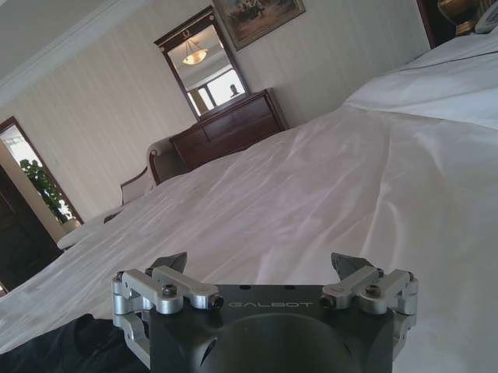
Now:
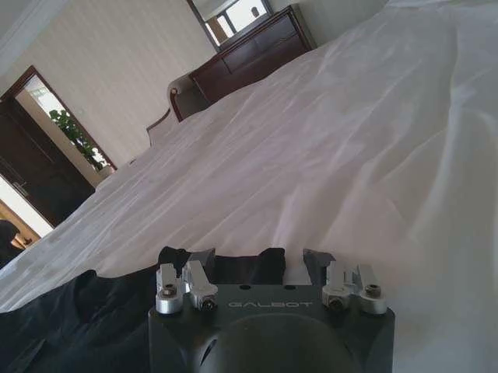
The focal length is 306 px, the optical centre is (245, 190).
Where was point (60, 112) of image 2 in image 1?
[31, 162]
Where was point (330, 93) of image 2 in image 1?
[298, 175]
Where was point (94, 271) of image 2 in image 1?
[91, 315]
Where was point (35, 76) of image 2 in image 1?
[13, 126]
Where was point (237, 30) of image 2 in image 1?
[217, 104]
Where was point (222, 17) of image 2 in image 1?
[203, 89]
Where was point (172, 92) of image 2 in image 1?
[152, 153]
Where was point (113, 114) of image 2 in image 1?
[88, 168]
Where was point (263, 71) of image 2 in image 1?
[239, 141]
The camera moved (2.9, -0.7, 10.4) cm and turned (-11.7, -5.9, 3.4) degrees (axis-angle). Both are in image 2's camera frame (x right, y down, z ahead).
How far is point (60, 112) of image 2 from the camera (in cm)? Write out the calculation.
Same point in image 1: (31, 162)
Lens distortion: small
Corrected for the turn = (31, 162) rotated by (11.7, 5.9, -3.4) degrees = (66, 113)
Parallax in x = 66 − 60 = 6 px, too small to triangulate
Depth ≈ 437.4 cm
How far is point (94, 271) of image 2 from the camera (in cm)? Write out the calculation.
Same point in image 1: (91, 315)
Lens distortion: small
Corrected for the turn = (91, 315) rotated by (11.7, 5.9, -3.4) degrees = (141, 250)
Parallax in x = 141 − 94 = 47 px
Pixels from centre = 141 − 245 = -104 px
Depth = (focal length × move right − pixels from centre × move ahead) ÷ parallax = (306 × 2.9 − (-104) × 10.4) ÷ 47 = (887.4 − (-1081.6)) ÷ 47 = 1969 ÷ 47 = 41.9 cm
